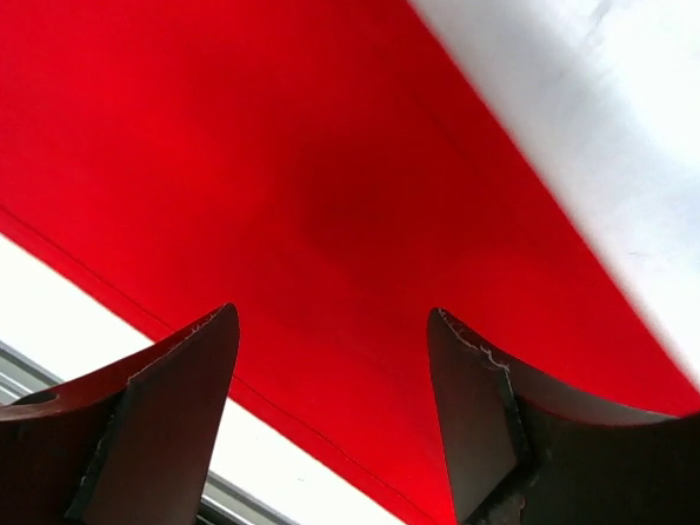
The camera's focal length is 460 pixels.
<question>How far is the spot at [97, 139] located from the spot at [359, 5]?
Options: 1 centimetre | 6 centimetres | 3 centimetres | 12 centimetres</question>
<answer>12 centimetres</answer>
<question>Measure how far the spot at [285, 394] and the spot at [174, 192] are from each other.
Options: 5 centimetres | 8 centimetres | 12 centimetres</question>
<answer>12 centimetres</answer>
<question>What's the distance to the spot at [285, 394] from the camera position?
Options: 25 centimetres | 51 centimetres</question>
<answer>25 centimetres</answer>
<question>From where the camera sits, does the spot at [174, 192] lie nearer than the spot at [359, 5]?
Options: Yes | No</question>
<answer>No</answer>
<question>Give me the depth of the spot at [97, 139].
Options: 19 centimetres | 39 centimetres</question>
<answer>19 centimetres</answer>
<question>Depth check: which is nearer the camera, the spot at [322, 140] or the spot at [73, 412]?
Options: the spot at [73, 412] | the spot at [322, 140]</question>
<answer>the spot at [73, 412]</answer>
